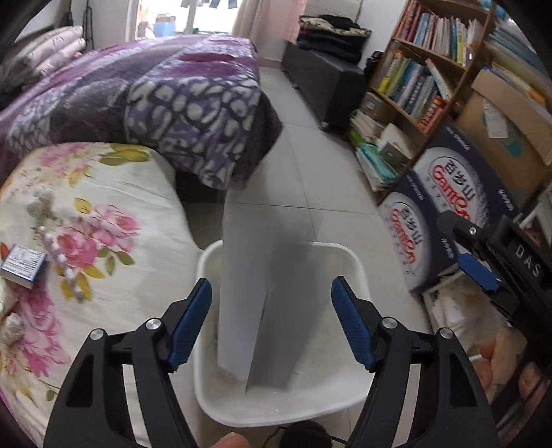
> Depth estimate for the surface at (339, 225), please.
The camera is 70.0cm from the surface at (339, 225).
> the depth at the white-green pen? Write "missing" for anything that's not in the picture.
missing
